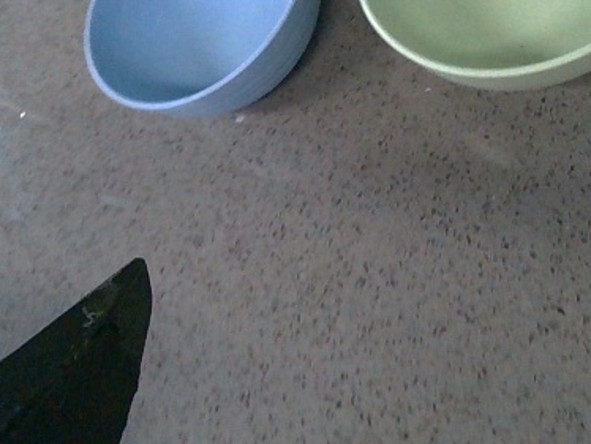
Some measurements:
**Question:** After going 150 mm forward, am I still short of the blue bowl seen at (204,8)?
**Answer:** Yep

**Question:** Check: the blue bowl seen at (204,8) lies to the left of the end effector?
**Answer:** Yep

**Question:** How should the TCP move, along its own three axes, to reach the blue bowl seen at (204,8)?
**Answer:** Left 88 mm, then down 47 mm, then forward 269 mm

